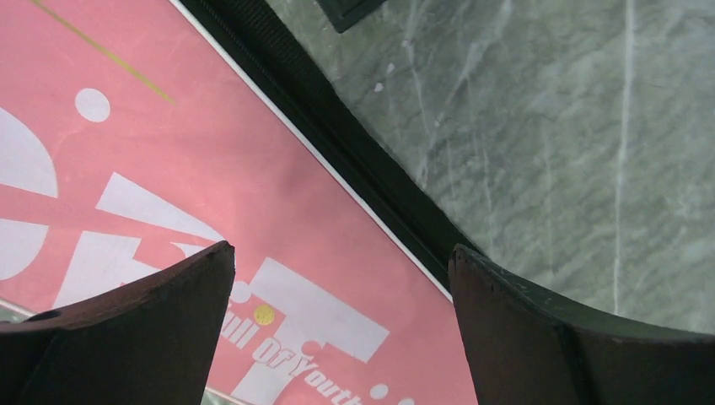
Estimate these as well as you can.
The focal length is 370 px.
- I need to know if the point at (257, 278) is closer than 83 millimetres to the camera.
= No
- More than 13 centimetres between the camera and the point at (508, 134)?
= Yes
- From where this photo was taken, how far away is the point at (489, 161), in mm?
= 198
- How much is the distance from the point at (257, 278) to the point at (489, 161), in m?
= 0.143
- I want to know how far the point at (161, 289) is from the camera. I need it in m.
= 0.092
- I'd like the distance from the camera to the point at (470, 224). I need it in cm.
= 21.1
